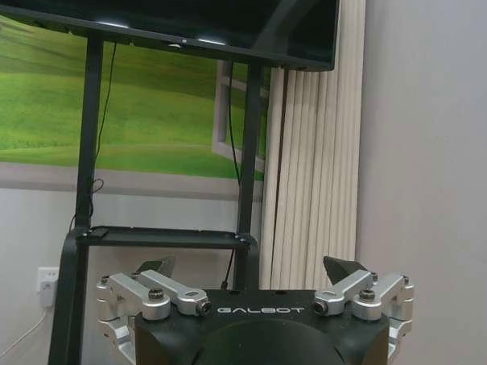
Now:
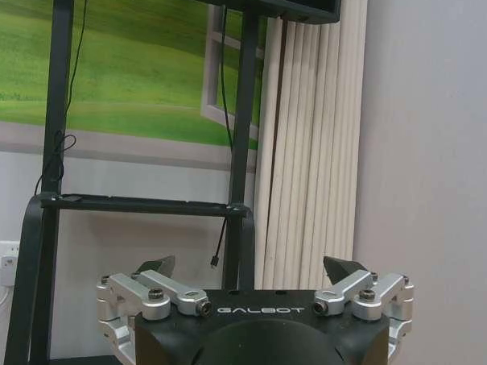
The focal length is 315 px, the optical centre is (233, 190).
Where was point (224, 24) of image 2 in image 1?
[232, 69]
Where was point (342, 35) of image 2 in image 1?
[340, 76]
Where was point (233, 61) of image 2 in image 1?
[239, 102]
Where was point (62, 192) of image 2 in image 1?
[91, 225]
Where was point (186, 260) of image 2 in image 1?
[199, 282]
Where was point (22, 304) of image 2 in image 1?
[61, 326]
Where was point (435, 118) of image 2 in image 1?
[424, 157]
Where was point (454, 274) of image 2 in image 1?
[441, 302]
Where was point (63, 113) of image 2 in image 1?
[93, 160]
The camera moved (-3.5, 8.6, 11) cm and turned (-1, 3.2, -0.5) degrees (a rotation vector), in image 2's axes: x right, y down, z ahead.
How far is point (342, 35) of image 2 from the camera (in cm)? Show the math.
Match in image 1: (340, 76)
Lens distortion: small
With the camera's turn undone = (340, 76) rotated by (1, -3.2, 0.5) degrees = (322, 73)
Disparity in y = 73 - 35 = 38 px
Pixels from centre = 73 - 190 = -117 px
Depth = (focal length × move down - pixels from centre × move ahead) / disparity = (315 × 8.6 - (-117) × 11) / 38 = (2709 - (-1287)) / 38 = 3996 / 38 = 105.2 cm
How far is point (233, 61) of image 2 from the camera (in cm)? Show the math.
Match in image 1: (239, 102)
Lens distortion: small
With the camera's turn undone = (239, 102) rotated by (1, -3.2, 0.5) degrees = (222, 96)
Disparity in y = 96 - 61 = 35 px
Pixels from centre = 96 - 190 = -94 px
Depth = (focal length × move down - pixels from centre × move ahead) / disparity = (315 × 8.6 - (-94) × 11) / 35 = (2709 - (-1034)) / 35 = 3743 / 35 = 106.9 cm
